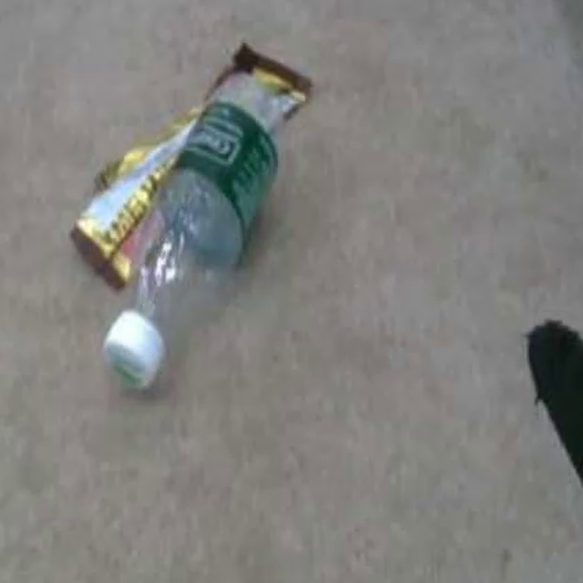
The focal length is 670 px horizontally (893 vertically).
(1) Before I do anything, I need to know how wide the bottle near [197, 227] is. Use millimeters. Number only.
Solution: 56
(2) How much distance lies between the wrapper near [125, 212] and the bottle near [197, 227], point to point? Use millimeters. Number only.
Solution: 81
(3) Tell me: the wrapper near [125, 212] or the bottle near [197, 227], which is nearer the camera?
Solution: bottle
